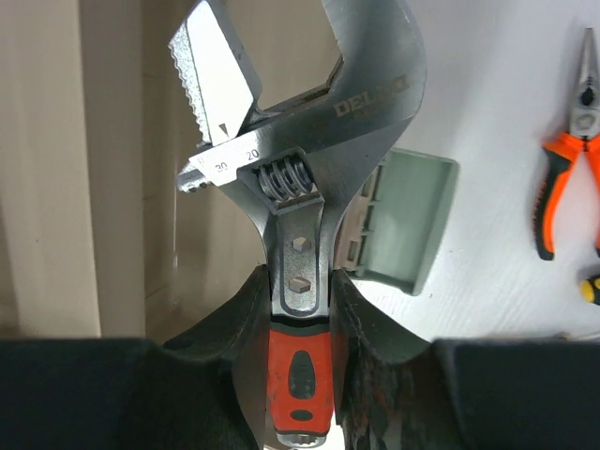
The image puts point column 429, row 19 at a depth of 274 millimetres.
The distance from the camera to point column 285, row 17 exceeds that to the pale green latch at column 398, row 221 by 55 millimetres.
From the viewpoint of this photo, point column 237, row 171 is 113 millimetres away.
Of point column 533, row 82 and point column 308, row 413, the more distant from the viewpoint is point column 533, row 82.
